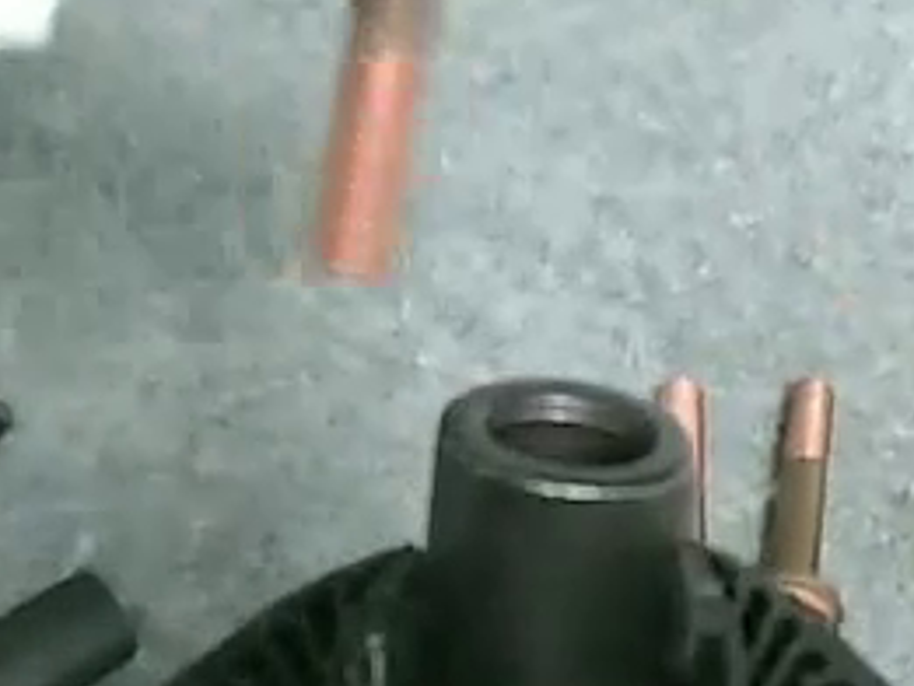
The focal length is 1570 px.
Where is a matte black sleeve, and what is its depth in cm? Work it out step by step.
Pixel: (537, 502)
Endpoints: (415, 637), (677, 654)
Apparent size = √((677 - 415)² + (654 - 637)²) = 263 px
True size ≈ 2.0 cm
Distance from the camera = focal length · true size / apparent size = 1570 · 2.0 / 263 = 11.9 cm
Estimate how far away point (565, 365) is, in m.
0.345
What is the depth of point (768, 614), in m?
0.118
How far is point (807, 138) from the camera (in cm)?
42.5
